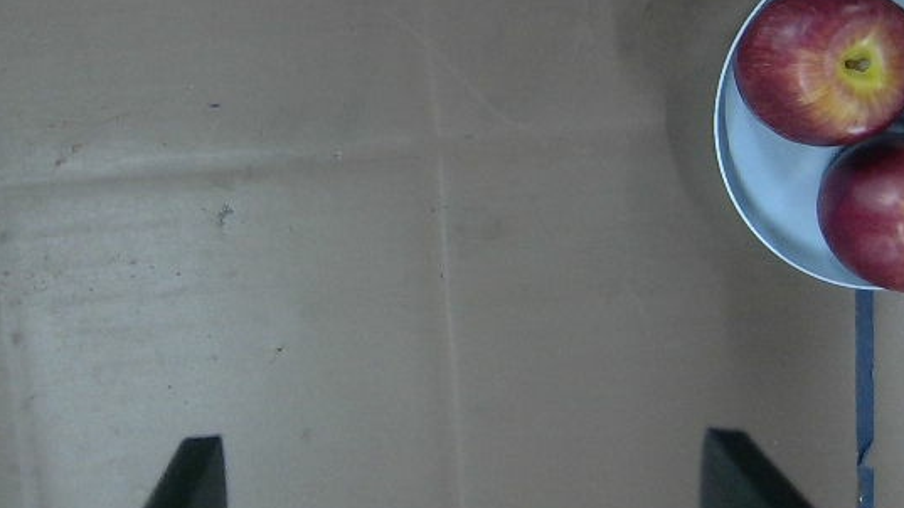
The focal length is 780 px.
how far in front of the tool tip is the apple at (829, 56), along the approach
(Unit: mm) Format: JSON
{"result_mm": 202}
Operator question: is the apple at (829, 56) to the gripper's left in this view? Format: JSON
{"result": false}
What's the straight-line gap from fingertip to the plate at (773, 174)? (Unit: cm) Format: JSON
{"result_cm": 32.2}
